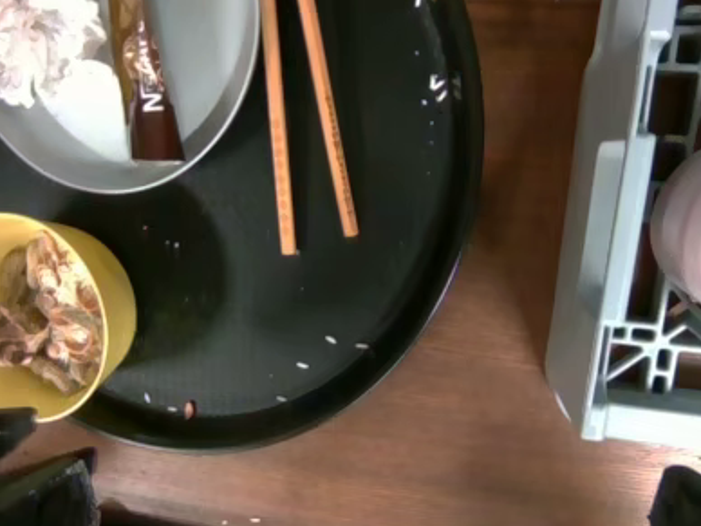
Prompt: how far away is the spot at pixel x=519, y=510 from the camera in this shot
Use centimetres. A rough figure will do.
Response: 33

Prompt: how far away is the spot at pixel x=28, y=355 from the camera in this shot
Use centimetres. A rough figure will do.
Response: 37

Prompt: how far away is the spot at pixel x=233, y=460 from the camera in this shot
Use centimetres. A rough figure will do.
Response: 37

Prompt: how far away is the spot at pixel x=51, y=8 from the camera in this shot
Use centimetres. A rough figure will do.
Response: 32

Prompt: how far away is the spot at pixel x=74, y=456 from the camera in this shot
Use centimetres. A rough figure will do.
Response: 41

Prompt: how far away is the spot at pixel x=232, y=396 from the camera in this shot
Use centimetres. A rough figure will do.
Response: 36

